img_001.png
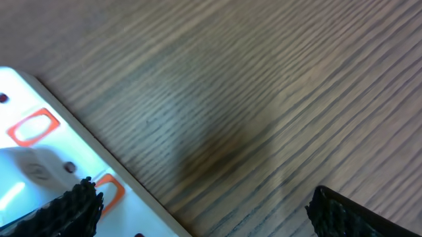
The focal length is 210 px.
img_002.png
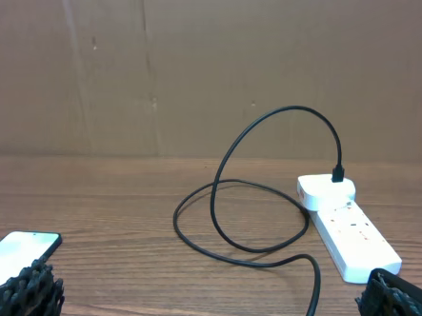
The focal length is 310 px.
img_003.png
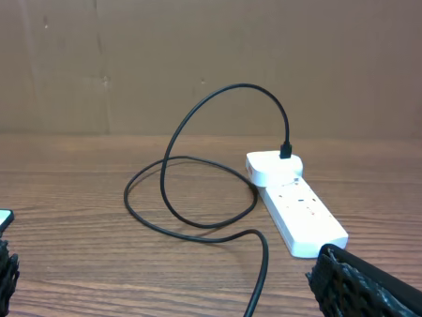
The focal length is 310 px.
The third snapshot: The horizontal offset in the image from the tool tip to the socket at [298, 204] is 15.7 cm right.
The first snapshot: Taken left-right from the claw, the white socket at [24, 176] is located 7.6 cm left.
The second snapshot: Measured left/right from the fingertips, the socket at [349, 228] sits 15.9 cm right.
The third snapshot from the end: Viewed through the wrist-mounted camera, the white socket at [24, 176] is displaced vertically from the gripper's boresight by 1.3 cm up.
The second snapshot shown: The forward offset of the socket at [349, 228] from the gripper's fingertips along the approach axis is 23.9 cm.
